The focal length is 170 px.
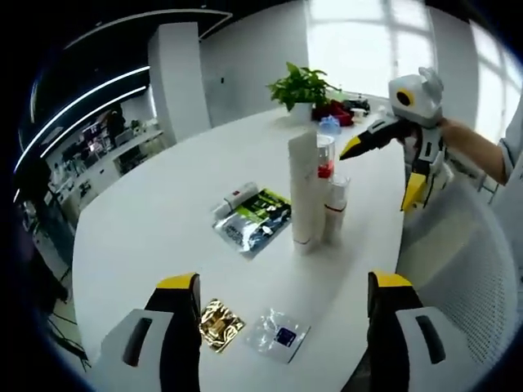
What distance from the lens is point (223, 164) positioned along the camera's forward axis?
1.845ft

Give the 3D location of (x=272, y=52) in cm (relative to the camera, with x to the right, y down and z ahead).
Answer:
(-8.0, -210.8, 177.8)

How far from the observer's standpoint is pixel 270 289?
0.741 feet

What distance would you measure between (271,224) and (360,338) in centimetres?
25.0

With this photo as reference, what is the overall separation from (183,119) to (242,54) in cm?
138.5

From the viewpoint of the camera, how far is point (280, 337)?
0.553 ft

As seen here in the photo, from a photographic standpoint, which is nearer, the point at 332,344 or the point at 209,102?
the point at 332,344

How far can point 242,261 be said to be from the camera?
0.268m

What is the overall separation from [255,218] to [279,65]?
247.3cm

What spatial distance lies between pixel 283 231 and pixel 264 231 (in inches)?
1.36

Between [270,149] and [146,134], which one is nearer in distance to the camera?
[270,149]

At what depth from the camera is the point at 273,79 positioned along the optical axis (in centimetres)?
205.8

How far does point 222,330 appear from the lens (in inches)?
6.91

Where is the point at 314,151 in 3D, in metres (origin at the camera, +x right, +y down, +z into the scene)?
(0.042, -0.057, 0.189)

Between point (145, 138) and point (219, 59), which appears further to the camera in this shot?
point (219, 59)

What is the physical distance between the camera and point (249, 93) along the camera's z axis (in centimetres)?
235.6

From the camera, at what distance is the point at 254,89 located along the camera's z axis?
2.272 metres
